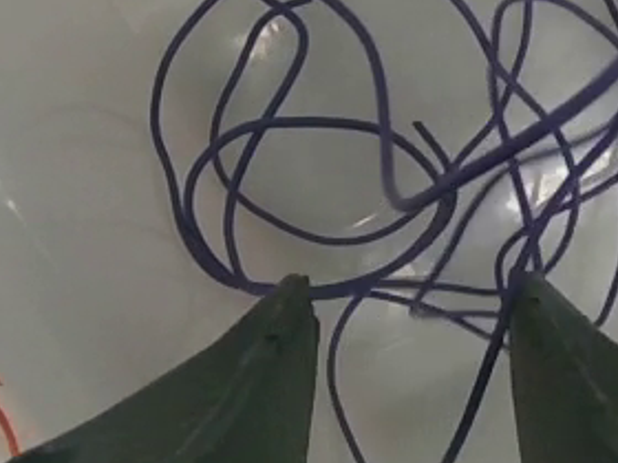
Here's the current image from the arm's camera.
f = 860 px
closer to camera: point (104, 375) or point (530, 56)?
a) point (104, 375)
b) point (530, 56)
a) point (104, 375)
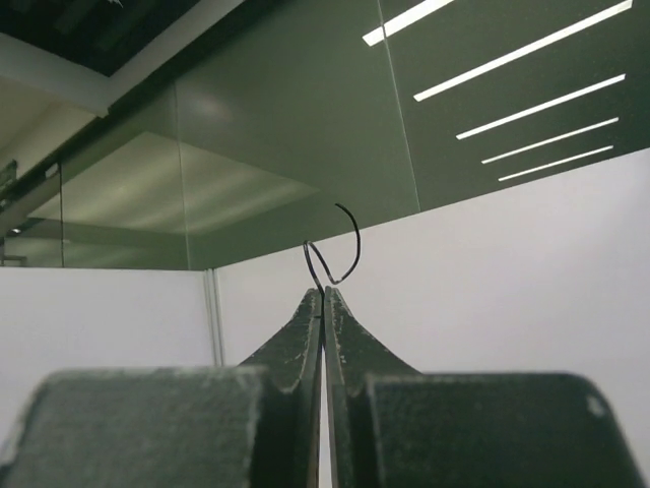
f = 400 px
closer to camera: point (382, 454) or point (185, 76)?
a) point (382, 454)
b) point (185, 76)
a) point (382, 454)
